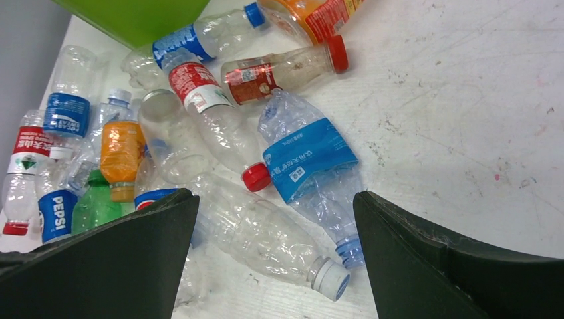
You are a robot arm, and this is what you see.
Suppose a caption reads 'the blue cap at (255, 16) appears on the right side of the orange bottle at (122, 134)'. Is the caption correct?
Yes.

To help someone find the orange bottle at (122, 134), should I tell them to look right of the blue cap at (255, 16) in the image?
No.

